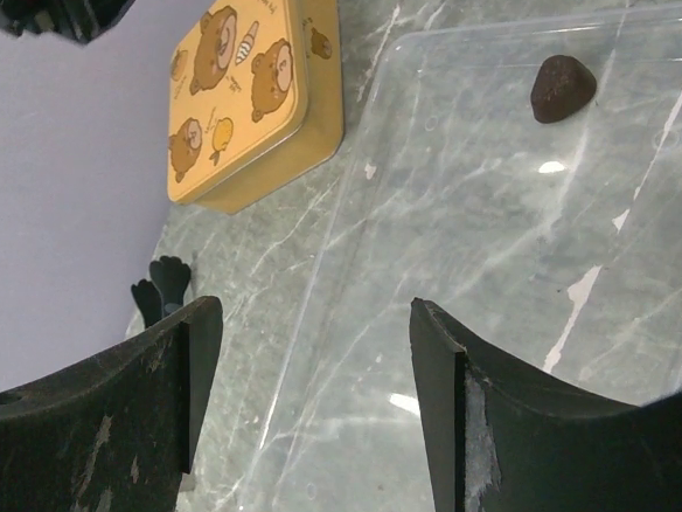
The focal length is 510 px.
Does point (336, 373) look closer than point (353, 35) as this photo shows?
Yes

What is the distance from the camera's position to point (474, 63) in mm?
321

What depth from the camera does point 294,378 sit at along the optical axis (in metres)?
0.393

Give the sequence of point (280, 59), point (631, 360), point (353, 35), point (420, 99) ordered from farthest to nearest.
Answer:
point (353, 35)
point (280, 59)
point (420, 99)
point (631, 360)

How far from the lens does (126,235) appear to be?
640 millimetres

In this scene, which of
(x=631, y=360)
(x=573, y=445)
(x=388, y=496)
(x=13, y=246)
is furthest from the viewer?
(x=13, y=246)

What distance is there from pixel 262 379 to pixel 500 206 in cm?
24.5

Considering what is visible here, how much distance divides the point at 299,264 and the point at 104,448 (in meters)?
0.342

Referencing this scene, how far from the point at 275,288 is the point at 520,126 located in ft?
0.780

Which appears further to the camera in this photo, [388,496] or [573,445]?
[388,496]

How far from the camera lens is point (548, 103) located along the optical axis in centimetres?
26.3

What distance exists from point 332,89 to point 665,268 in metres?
0.276

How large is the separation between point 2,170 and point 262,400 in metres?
0.386

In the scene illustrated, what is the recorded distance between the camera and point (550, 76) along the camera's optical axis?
0.260 meters

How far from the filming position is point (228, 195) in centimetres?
46.8

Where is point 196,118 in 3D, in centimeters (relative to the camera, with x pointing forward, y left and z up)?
(46.0, 13.2, 12.6)

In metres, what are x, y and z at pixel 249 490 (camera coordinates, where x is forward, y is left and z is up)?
(0.408, 0.074, -0.188)

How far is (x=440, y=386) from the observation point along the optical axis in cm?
10.7

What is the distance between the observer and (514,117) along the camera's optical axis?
0.292 meters

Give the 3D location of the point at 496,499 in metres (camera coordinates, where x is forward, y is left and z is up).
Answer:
(0.072, -0.022, -0.035)

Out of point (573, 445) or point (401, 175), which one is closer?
point (573, 445)

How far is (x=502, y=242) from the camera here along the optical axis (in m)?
0.283

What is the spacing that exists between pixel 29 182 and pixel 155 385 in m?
0.566
